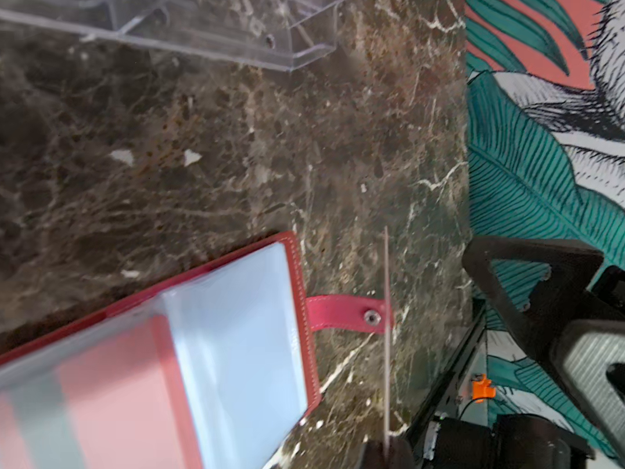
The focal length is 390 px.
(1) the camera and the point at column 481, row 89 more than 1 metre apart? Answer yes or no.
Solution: no
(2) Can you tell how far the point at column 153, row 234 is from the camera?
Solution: It's roughly 16.8 centimetres from the lens.
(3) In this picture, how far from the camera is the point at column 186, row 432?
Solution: That's 16.7 centimetres.
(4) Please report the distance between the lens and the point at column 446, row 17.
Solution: 45.1 centimetres.
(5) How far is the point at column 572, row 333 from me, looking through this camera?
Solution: It's roughly 10.8 centimetres from the lens.
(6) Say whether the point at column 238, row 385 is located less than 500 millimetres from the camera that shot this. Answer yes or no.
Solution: yes
